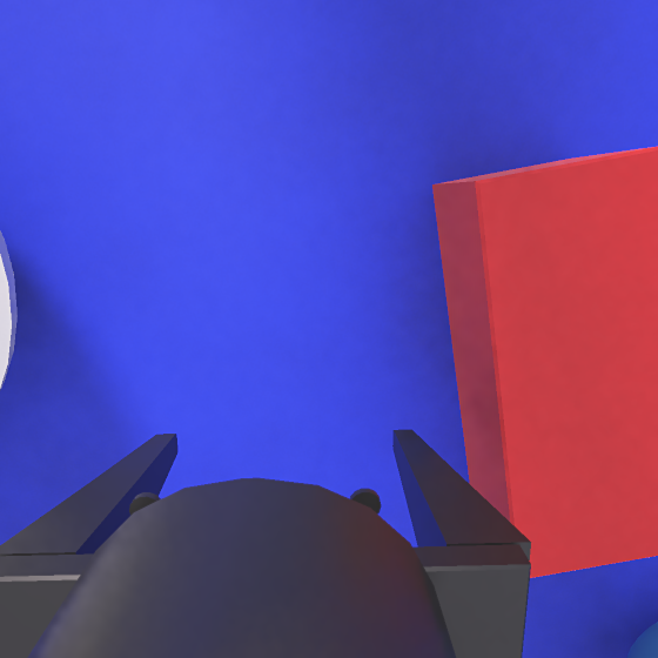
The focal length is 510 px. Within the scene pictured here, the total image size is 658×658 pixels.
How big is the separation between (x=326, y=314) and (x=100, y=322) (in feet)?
0.230

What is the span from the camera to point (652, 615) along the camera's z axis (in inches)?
7.61

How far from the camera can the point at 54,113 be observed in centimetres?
14.2

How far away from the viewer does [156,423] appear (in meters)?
0.167

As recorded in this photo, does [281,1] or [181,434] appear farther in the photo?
[181,434]

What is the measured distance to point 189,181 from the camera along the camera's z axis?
5.82 inches

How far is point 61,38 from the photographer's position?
0.451 feet

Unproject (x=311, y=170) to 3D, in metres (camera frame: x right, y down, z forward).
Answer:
(-0.005, -0.046, 0.148)

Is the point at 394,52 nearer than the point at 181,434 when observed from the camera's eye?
Yes

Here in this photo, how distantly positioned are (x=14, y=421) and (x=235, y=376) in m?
0.073

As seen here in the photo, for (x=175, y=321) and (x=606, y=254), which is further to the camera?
(x=175, y=321)

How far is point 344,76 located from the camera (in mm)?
142

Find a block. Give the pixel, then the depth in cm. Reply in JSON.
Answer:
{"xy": [559, 350], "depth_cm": 12.0}

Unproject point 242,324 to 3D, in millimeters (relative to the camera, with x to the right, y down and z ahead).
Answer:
(-27, -1, 159)

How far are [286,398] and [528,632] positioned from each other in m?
0.132

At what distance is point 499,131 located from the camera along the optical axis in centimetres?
14.7

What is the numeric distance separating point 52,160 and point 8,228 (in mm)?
24

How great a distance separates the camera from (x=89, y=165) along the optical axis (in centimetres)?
14.6
